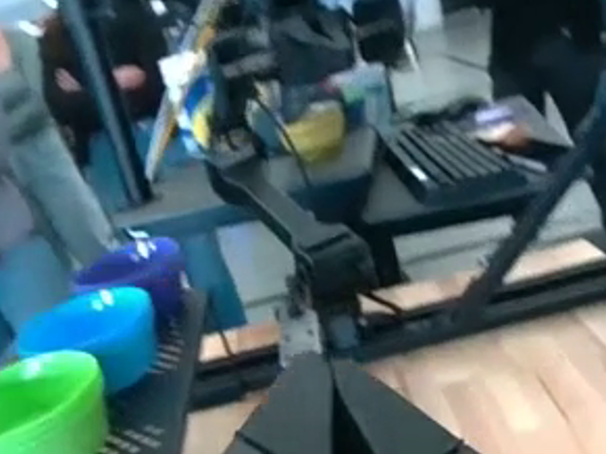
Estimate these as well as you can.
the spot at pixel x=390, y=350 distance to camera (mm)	796
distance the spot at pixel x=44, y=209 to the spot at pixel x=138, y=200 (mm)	789
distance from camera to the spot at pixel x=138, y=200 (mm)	1226
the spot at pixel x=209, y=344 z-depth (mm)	919
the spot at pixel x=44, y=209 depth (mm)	1887
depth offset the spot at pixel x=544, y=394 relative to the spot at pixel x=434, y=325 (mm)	-136
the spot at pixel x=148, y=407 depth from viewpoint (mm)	531
